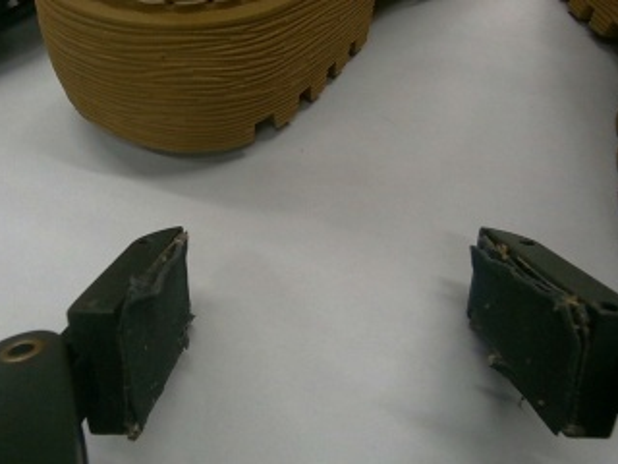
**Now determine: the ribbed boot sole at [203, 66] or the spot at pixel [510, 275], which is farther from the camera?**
The more distant is the ribbed boot sole at [203, 66].

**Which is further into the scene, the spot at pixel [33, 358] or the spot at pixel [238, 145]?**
The spot at pixel [238, 145], it's more distant.

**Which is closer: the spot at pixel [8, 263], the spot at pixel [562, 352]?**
The nearer one is the spot at pixel [562, 352].

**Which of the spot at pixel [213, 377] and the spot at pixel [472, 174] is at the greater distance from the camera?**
I'd go with the spot at pixel [472, 174].

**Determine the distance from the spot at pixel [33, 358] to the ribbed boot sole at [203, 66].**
I'd say 7.9 cm.

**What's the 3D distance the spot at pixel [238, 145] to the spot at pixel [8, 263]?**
7.2 cm or so.

